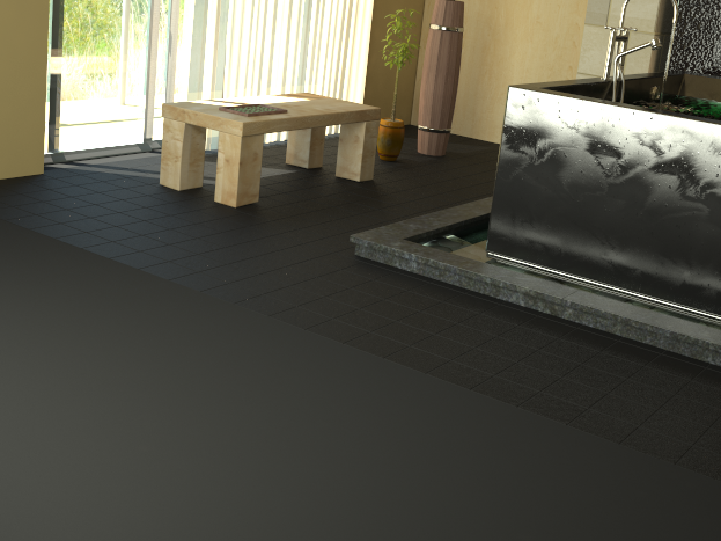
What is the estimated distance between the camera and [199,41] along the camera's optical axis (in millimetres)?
5552

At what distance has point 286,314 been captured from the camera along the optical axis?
3.48 m

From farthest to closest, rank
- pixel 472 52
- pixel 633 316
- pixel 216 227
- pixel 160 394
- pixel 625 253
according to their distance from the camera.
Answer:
1. pixel 472 52
2. pixel 216 227
3. pixel 625 253
4. pixel 633 316
5. pixel 160 394

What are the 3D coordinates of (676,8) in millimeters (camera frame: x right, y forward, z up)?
(1485, 4711, 1227)

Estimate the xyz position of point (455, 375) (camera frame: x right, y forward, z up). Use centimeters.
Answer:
(29, 312, -32)

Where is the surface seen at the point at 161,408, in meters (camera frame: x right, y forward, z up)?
(-0.52, 2.72, -0.36)

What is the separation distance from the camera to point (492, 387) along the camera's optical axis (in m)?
3.07

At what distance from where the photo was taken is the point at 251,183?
189 inches

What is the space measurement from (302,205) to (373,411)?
2222 millimetres

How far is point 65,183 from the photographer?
484cm

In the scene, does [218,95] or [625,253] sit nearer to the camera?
[625,253]

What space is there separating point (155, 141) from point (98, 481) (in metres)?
3.69

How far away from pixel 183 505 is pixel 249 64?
4.01m

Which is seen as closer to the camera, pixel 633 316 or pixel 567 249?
pixel 633 316

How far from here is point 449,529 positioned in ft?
7.54

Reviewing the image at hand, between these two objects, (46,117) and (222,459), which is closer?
(222,459)

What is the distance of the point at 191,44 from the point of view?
18.1 feet

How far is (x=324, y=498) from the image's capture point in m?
2.37

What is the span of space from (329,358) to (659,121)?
1580 millimetres

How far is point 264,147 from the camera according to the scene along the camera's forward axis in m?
6.17

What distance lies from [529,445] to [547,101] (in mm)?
1724

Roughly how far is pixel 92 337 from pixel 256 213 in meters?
1.66

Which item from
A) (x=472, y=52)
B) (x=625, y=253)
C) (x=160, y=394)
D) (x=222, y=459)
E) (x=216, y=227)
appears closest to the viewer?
(x=222, y=459)
